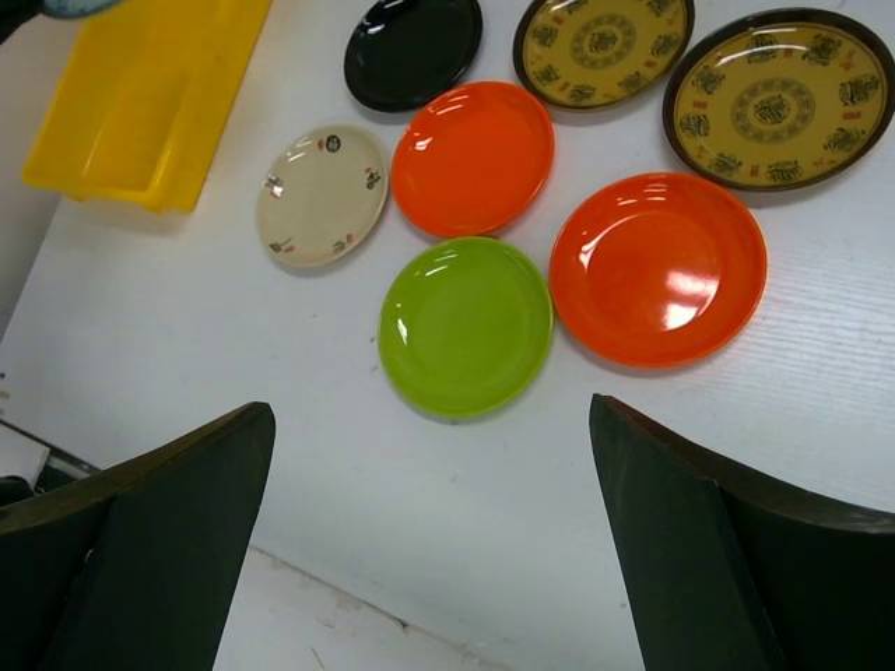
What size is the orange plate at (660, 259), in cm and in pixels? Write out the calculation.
Real size: about 14.8 cm
Edge pixels: (550, 270), (765, 270)
Size in pixels = 765 - 550 = 215 px
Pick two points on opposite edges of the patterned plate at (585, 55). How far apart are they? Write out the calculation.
Real size: about 14.1 cm
Edge pixels: (515, 54), (681, 54)
Size in pixels = 681 - 515 = 166 px
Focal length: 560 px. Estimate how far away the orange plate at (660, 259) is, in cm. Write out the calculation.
Depth = focal length * real size / size in pixels = 560 * 14.8 / 215 = 38.5 cm
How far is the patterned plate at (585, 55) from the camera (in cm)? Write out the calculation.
Depth = focal length * real size / size in pixels = 560 * 14.1 / 166 = 47.6 cm
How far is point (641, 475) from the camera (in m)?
0.109
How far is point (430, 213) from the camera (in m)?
0.491
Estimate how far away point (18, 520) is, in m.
0.072
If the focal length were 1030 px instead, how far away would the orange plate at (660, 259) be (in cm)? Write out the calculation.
Depth = focal length * real size / size in pixels = 1030 * 14.8 / 215 = 70.9 cm
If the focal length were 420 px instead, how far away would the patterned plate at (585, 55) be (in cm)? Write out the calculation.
Depth = focal length * real size / size in pixels = 420 * 14.1 / 166 = 35.7 cm
